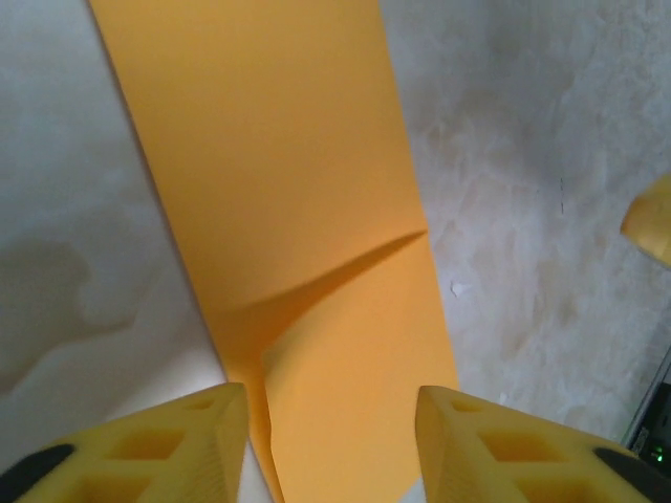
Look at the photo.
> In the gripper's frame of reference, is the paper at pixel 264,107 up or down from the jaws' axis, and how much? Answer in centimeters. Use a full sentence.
The TCP, moving up or down in the tool frame to center on the paper at pixel 264,107, needs to go 6 cm up.
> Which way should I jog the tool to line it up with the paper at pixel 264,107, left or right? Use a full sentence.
From the hand's current position, the paper at pixel 264,107 is to the left.
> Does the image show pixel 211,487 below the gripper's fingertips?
Yes.
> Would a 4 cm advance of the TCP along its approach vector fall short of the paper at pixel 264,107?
yes
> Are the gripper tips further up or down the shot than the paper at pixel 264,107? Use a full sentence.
The gripper tips are further down in the shot.
